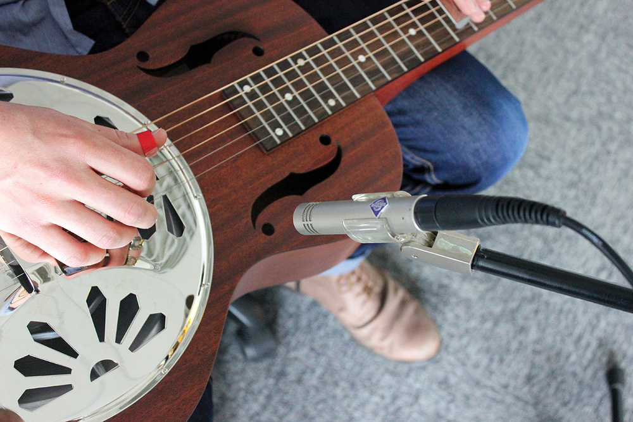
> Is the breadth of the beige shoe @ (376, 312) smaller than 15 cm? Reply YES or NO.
YES
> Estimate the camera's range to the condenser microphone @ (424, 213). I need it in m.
0.498 m
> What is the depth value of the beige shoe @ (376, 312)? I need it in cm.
110.5 cm
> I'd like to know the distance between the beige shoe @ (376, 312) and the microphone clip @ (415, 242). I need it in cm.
58.3 cm
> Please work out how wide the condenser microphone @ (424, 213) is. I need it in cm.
2.5 cm
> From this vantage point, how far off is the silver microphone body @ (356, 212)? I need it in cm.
53.4 cm
